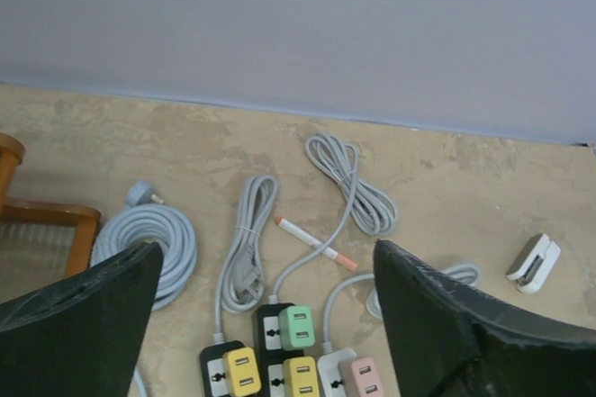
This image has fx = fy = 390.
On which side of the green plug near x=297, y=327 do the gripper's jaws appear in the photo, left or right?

left

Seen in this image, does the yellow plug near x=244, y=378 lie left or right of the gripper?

left

